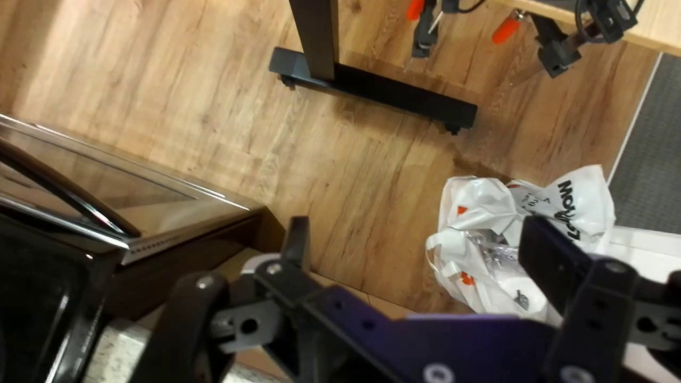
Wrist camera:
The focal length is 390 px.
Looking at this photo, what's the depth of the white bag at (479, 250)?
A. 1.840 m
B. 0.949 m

B.

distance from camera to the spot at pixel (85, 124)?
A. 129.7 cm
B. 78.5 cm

A.

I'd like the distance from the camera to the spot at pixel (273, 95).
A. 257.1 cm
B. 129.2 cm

B.

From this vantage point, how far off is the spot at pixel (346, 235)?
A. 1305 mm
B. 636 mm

A.

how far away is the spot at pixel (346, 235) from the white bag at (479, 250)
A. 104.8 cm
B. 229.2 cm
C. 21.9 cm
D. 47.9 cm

D.

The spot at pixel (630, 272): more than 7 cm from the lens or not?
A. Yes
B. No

A.

